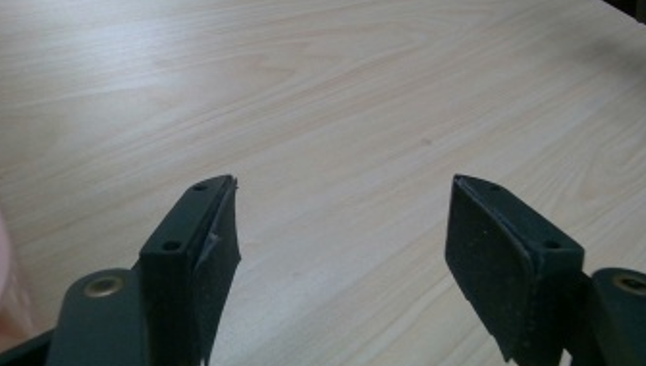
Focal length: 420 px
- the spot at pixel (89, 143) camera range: 7.7 inches
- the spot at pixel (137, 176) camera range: 7.5 inches
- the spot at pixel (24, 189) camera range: 6.8 inches
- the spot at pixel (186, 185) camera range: 7.6 inches
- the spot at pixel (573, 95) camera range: 13.3 inches
